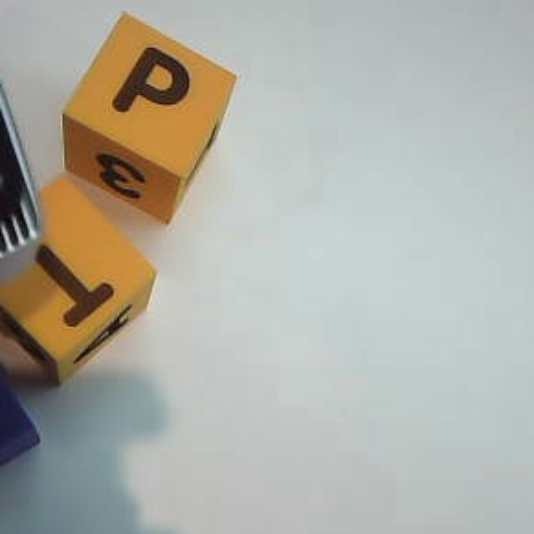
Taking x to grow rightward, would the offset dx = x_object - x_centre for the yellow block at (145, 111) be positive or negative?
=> negative
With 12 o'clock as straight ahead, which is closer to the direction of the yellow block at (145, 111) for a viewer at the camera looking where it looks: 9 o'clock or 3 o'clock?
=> 9 o'clock
